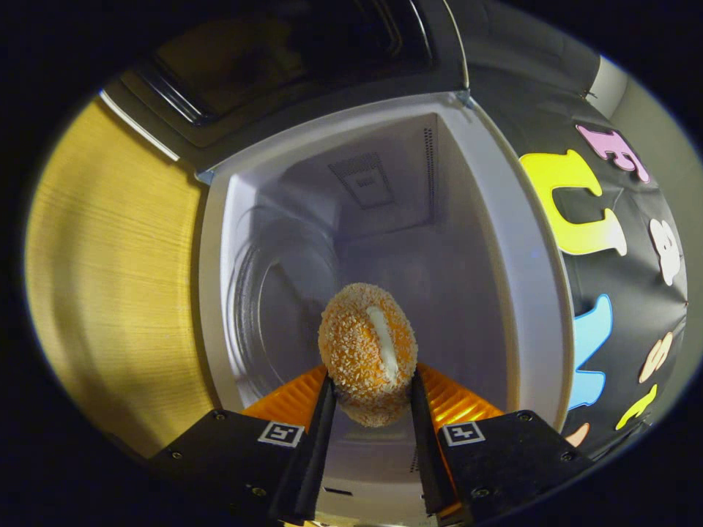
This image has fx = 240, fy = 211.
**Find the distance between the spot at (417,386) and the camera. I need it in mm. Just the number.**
100

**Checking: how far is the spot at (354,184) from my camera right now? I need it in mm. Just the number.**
225

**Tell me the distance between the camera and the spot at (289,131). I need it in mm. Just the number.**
152

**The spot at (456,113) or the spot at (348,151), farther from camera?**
spot at (348,151)

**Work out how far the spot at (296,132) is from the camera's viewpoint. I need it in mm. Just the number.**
151

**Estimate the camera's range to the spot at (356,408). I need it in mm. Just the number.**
101

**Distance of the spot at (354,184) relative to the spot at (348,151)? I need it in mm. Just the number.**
55

